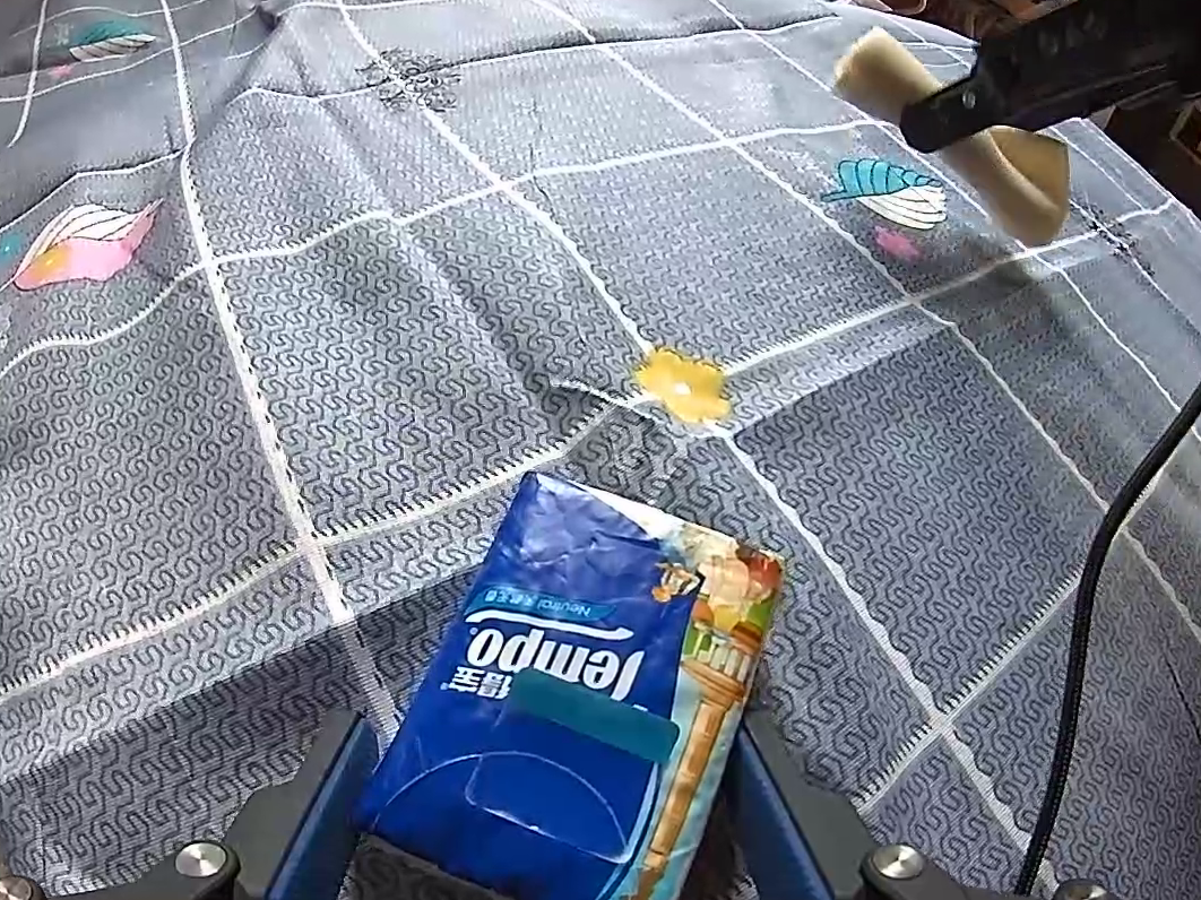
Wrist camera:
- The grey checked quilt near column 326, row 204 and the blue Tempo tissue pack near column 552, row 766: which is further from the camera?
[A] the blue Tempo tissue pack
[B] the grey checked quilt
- [B] the grey checked quilt
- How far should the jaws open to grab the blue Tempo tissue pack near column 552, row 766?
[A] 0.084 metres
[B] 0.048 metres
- [B] 0.048 metres
